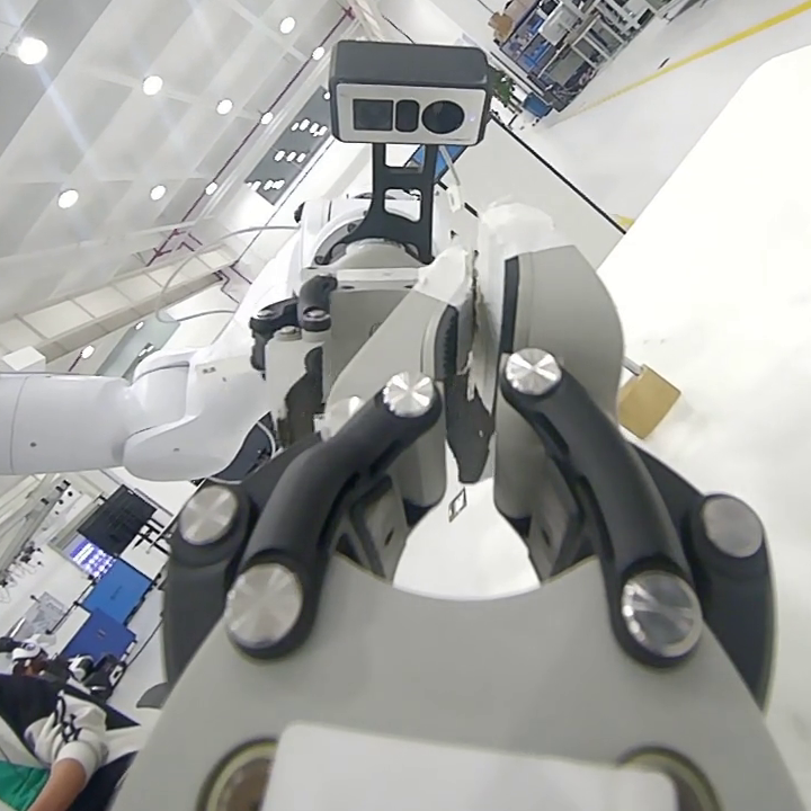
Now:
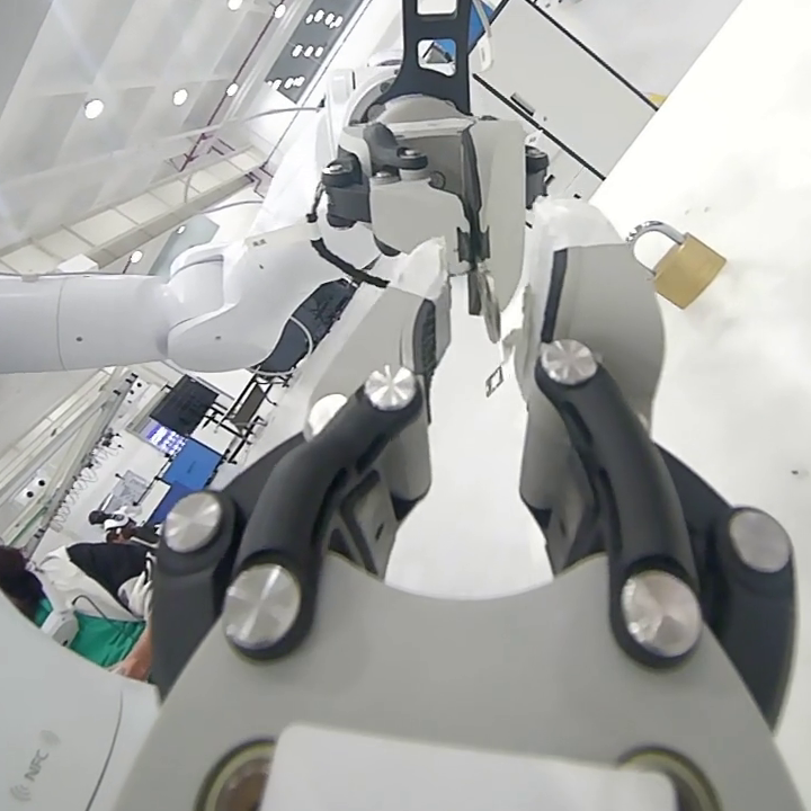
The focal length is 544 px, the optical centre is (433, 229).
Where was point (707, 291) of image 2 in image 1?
[663, 422]
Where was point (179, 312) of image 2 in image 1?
[139, 420]
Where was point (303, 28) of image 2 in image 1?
[288, 135]
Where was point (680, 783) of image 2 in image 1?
on the gripper
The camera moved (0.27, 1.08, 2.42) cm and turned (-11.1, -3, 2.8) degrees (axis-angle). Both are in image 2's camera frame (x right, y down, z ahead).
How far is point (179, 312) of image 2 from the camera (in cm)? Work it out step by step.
In image 1: (139, 420)
Lens distortion: too large to triangulate
Depth by eye ≈ 49.4 cm
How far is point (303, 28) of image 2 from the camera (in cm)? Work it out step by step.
In image 1: (288, 135)
Lens distortion: small
Corrected for the turn = (288, 135) rotated by (11.1, 3, -2.8) degrees = (304, 30)
Shift in y = 30 - 28 = 2 px, too small to triangulate
Depth by eye ≈ 671.3 cm
